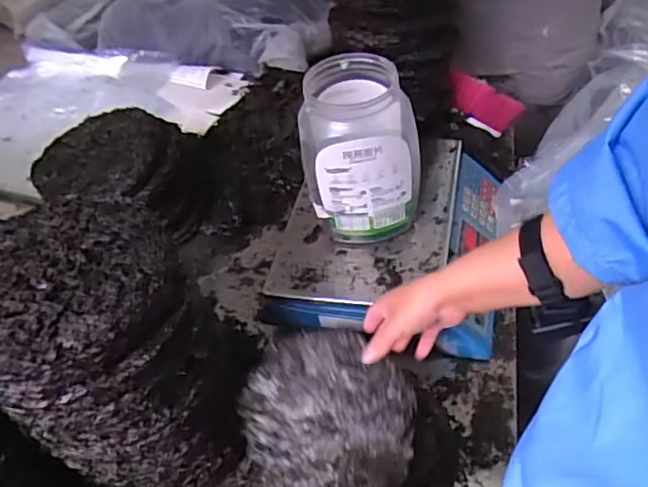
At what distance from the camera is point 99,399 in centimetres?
49.5

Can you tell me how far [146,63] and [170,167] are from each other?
51.2 cm

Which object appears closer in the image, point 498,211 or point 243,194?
point 498,211

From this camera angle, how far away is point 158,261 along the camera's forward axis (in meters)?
0.507

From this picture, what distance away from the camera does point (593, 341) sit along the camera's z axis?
297 millimetres

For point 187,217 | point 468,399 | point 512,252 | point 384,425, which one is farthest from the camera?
point 187,217

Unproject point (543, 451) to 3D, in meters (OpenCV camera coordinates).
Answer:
(0.119, 0.113, 0.289)

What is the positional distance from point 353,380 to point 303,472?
0.107m

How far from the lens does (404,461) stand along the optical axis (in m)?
0.541

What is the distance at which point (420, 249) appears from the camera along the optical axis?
731 mm

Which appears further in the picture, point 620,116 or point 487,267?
point 487,267

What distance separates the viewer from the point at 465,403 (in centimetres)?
69.1

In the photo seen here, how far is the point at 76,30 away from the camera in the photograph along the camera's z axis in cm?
125.0

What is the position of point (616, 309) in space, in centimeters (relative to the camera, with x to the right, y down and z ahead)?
(16.1, 3.6, 29.2)

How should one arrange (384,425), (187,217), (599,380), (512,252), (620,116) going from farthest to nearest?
(187,217)
(384,425)
(512,252)
(620,116)
(599,380)

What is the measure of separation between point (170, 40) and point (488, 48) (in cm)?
66.0

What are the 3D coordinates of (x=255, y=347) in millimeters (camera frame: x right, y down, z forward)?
(-94, 146, 794)

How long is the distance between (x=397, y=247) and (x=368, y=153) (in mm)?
156

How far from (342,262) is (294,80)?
487 millimetres

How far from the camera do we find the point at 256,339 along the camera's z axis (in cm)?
80.5

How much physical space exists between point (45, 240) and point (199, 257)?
36.8 centimetres

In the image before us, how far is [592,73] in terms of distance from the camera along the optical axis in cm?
119.2
